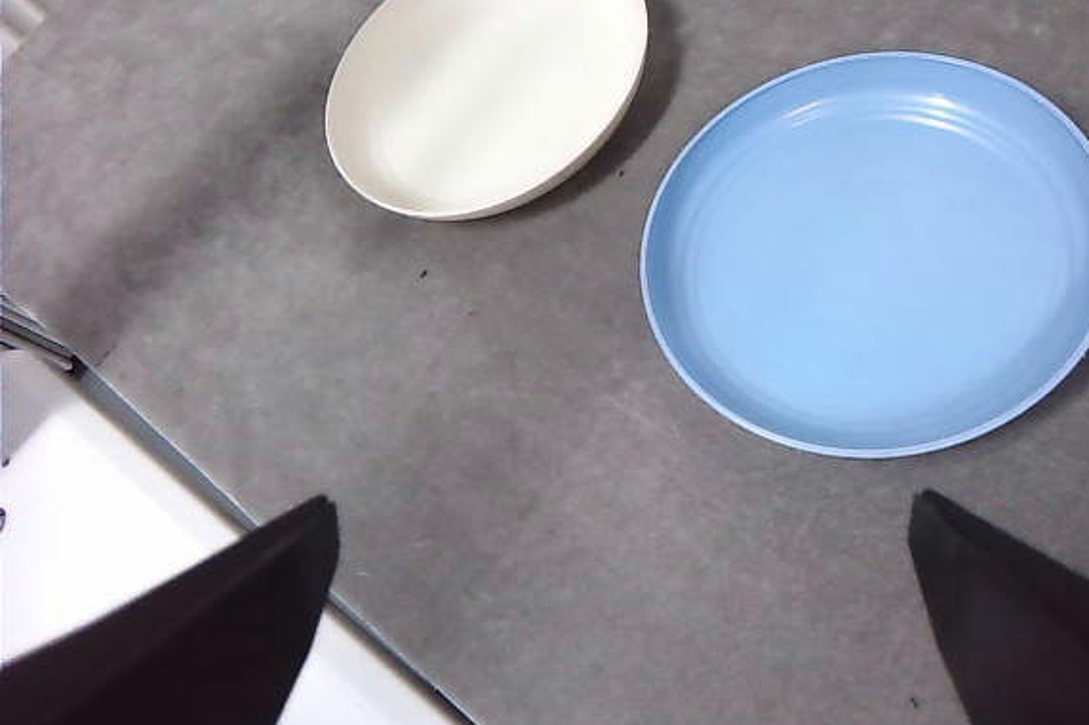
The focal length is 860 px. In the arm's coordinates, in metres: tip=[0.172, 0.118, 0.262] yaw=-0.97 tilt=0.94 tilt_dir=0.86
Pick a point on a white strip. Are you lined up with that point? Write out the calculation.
White strip: pixel (115, 564)
Where the gripper would land if it went straight down: (842, 705)
Error right in the picture ≈ -0.360 m
Error up in the picture ≈ 0.076 m
Picture right, in the arm's axes = (cos(yaw), sin(yaw)) = (cos(-0.97), sin(-0.97)) = (0.565, -0.825)
Picture up, in the arm's axes = (-sin(yaw), cos(yaw)) = (0.825, 0.565)
Move = error right × picture right + error up × picture up = -0.360 × (0.565, -0.825) + 0.076 × (0.825, 0.565) = (-0.141, 0.340) m
Goal = tip + move = (0.172, 0.118) + (-0.141, 0.340) = (0.031, 0.458) m
Distance to move = √((-0.141)² + 0.340²) = 0.368 m
Lined up (within 0.02 m)? 0.368 ≥ 0.02, so no
